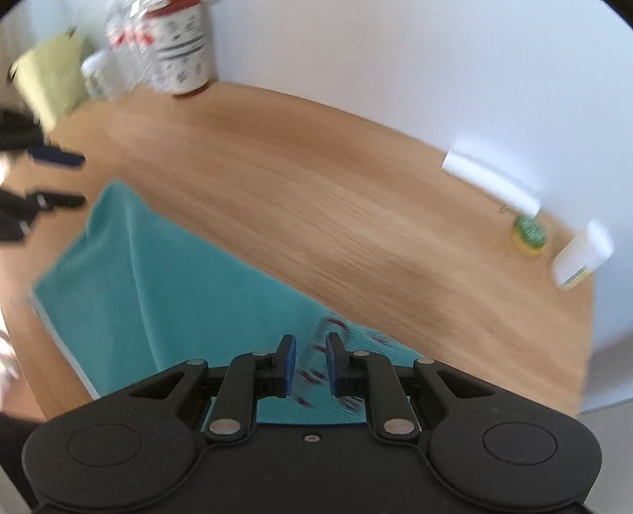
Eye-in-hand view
Operator: Which one's further back, point [162, 216] or point [71, 371]?
Robot: Point [162, 216]
Operator: Point [221, 179] closer than 40 cm to the lens?
Robot: Yes
Operator: If you stretched a string from point [355, 118] straight to point [71, 371], how long would it be (cm)? Round it.
Robot: 40 cm
Operator: How far from the camera would you say point [277, 21] is (cm)? Round it.
Robot: 28 cm
Operator: How far does the camera sit from point [355, 118] (cm)? Round it.
Robot: 33 cm
Operator: Give me the range from the camera to point [128, 171]. (Unit: cm) Round it.
Robot: 30 cm
Operator: How far is point [61, 265] from where the picture was taken (cm)? Round it.
Robot: 22 cm
